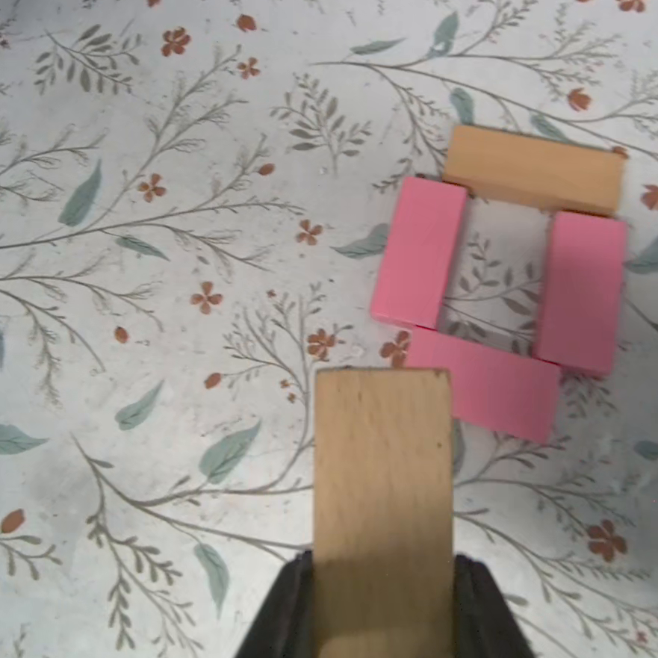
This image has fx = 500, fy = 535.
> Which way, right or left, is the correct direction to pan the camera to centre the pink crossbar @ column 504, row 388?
Right.
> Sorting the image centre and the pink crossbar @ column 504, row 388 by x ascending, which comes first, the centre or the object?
The centre.
